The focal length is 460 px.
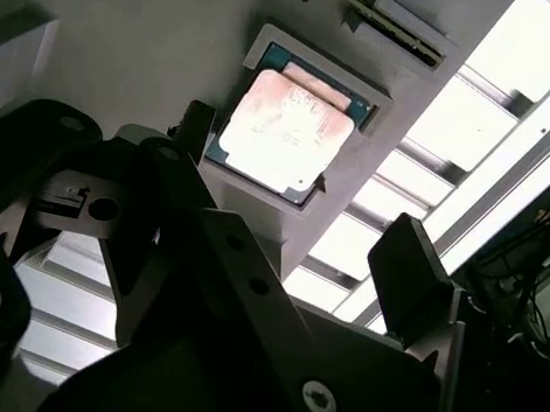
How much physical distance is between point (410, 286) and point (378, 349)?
4.6cm

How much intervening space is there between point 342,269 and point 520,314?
35.62 inches

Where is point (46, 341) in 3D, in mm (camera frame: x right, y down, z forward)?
(-141, 83, 281)

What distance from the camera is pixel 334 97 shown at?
176 mm

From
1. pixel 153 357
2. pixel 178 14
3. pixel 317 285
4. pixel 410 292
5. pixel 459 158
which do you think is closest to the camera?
pixel 153 357

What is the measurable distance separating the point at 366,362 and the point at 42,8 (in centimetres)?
17.0

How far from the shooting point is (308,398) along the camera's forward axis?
0.212ft

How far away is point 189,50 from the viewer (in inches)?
7.04

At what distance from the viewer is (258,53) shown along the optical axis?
0.549 feet

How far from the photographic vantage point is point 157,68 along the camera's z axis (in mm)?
183

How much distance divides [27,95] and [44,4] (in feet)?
0.128

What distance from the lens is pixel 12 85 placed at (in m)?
0.166

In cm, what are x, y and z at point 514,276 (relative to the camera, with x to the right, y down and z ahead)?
(64.1, 18.8, 123.8)

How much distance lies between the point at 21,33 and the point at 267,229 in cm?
12.9

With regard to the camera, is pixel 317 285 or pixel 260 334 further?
pixel 317 285

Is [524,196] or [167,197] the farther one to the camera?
[524,196]

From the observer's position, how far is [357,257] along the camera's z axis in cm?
24.3

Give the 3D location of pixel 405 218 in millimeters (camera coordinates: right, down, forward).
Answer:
(42, 4, 151)

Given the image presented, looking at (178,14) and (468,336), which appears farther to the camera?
(178,14)

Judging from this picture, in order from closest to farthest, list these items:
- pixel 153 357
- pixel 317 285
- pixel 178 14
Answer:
pixel 153 357 < pixel 178 14 < pixel 317 285

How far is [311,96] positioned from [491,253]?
112.6 cm

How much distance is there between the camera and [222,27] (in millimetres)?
174

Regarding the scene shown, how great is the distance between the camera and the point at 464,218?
8.98 inches
